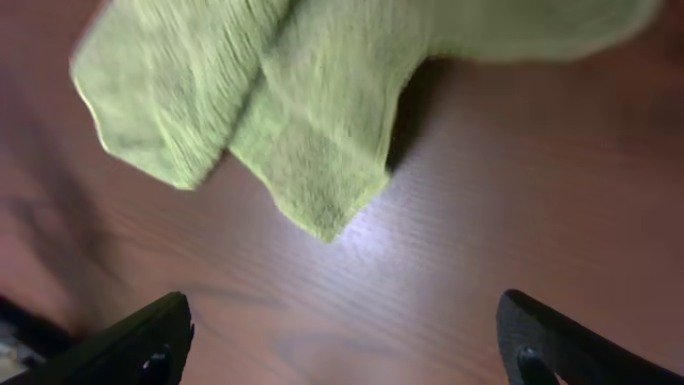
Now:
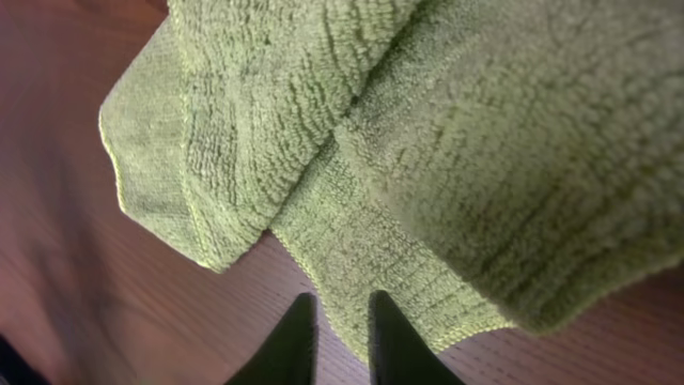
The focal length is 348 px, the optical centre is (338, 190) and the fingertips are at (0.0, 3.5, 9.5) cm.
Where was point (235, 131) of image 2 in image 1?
[192, 73]
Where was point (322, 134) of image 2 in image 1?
[253, 70]
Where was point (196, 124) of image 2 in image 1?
[158, 68]
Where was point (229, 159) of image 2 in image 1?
[190, 95]
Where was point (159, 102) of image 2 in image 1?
[125, 54]
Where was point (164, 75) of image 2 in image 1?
[125, 32]
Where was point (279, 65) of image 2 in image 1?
[216, 20]
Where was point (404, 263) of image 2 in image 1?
[321, 155]
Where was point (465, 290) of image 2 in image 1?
[363, 168]
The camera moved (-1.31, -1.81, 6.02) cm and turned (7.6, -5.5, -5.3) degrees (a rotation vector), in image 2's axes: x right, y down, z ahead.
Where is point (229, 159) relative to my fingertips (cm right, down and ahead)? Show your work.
Match in image 1: (190, 95)
Lens distortion: small, but the parallax is too slight for a reliable depth
Depth ≈ 12.8 cm
Right of the camera = (x - centre x) · depth / focal length = (229 - 338) · 12.8 / 348 = -4.0 cm
Down from the camera = (y - centre y) · depth / focal length = (159 - 190) · 12.8 / 348 = -1.1 cm
From the fingertips = (right, down, depth) - fingertips = (-4.0, -1.1, 12.8) - (0.0, 3.5, 9.5) = (-4.0, -4.6, 3.3) cm
If I closed now, would that point be between the fingertips? no
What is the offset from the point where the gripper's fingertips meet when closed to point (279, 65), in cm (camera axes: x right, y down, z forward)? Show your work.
Match in image 1: (216, 20)
Lens distortion: small
With the camera's turn undone = (216, 20) rotated by (-7.6, 5.5, 5.3) degrees = (271, 69)
Shift in x = 271 - 279 = -8 px, too small to triangulate
Depth ≈ 10.5 cm
Right of the camera = (x - centre x) · depth / focal length = (279 - 338) · 10.5 / 348 = -1.8 cm
Down from the camera = (y - centre y) · depth / focal length = (65 - 190) · 10.5 / 348 = -3.8 cm
From the fingertips = (right, down, depth) - fingertips = (-1.8, -3.8, 10.5) - (0.0, 3.5, 9.5) = (-1.8, -7.3, 1.0) cm
If I closed now, would that point be between the fingertips? no
